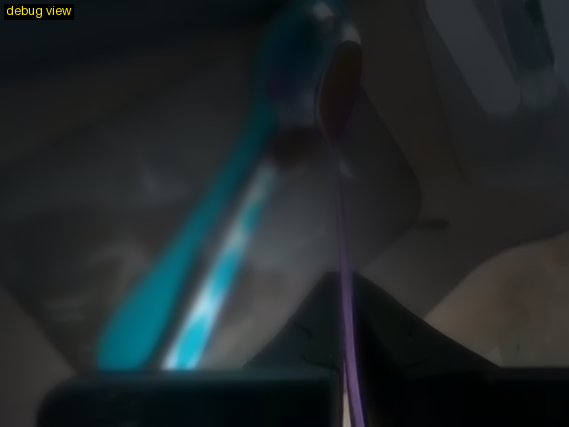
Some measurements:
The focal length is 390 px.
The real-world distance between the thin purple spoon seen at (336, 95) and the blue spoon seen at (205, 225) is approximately 7.5 centimeters.
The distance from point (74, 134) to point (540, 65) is 18.3 centimeters.
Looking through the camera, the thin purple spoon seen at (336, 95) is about 15.7 centimeters away.
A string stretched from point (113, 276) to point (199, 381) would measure 12.5 centimeters.
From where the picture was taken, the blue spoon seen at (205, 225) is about 15.3 centimeters away.
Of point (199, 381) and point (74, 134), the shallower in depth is point (199, 381).
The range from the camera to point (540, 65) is 14.7 centimeters.
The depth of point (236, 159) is 16.0 centimeters.
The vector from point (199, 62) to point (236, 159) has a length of 4.4 centimeters.
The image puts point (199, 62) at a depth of 16.3 centimeters.
